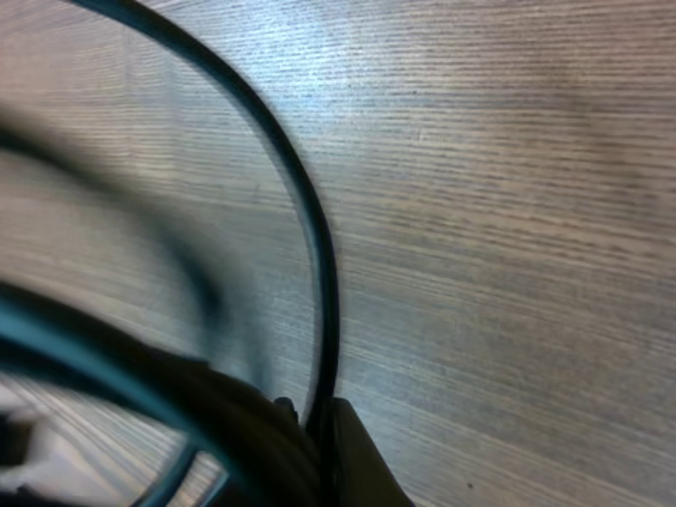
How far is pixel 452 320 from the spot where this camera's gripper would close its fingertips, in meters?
0.115

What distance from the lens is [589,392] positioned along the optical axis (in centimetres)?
17.5

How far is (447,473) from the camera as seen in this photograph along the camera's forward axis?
0.695ft

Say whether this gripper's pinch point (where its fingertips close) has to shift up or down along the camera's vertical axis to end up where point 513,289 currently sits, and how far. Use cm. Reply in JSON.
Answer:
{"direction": "up", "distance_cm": 2.1}

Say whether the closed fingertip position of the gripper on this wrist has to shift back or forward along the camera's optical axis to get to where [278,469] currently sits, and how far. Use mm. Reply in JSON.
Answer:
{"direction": "back", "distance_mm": 31}

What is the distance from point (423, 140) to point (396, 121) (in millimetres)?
14

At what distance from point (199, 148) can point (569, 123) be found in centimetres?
18.2

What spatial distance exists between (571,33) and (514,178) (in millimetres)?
51

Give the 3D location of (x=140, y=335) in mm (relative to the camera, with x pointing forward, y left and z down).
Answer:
(313, 139, 58)

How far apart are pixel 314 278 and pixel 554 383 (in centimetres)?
11.3

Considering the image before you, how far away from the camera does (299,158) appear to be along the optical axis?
0.720 ft

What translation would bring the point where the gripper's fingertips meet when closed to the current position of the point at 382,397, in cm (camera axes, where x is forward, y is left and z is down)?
(12.7, -2.6, 3.5)

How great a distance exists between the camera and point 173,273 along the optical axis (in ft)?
0.925

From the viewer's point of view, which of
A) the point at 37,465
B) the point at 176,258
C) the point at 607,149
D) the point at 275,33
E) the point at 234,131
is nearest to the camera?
the point at 607,149

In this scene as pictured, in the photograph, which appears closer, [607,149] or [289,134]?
[607,149]

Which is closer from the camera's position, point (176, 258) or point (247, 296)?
point (247, 296)

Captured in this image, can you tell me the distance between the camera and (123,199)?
293mm

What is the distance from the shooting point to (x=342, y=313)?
0.224 m

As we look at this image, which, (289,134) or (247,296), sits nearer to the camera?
(289,134)

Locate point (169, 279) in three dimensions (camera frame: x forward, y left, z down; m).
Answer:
(0.284, 0.107, 0.016)

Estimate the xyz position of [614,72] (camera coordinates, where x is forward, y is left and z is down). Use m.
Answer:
(0.153, -0.090, -0.059)

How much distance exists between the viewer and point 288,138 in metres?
0.221

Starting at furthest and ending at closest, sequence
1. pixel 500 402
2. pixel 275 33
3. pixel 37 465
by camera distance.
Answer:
pixel 37 465, pixel 275 33, pixel 500 402

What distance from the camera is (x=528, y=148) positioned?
17.0 cm

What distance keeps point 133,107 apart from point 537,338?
0.832 feet

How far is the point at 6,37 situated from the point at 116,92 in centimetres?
13.9

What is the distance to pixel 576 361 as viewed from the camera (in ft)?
0.575
